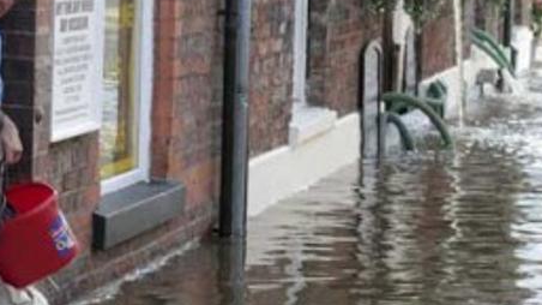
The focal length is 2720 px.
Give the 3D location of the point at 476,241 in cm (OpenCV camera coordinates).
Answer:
(110, 48, 1463)

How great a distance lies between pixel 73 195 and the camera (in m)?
11.6

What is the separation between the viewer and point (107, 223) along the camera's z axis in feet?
39.1

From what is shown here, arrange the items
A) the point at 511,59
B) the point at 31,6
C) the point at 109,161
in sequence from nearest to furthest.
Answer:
the point at 31,6, the point at 109,161, the point at 511,59

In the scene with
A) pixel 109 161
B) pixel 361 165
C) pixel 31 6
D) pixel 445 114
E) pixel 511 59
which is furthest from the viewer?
pixel 511 59

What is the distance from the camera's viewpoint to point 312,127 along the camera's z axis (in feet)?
56.1

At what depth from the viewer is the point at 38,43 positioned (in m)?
10.9

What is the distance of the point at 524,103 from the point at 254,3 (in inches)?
458

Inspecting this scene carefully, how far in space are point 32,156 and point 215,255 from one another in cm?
296

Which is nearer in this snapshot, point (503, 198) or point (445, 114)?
point (503, 198)

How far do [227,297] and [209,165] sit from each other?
6.64 ft

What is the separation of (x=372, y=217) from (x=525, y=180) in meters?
2.82

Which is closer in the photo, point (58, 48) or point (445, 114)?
point (58, 48)

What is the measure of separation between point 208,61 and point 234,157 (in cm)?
55

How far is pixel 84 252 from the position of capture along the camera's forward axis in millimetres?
11809

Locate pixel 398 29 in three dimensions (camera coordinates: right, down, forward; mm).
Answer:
(976, -940, 20821)

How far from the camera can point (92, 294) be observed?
470 inches

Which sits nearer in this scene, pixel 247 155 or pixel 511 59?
pixel 247 155

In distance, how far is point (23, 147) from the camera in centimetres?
1081

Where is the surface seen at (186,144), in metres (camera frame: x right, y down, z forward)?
(-0.42, -0.04, 13.59)

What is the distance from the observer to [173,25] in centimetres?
1317

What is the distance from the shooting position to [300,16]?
17528mm

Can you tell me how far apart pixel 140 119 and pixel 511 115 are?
11902 millimetres
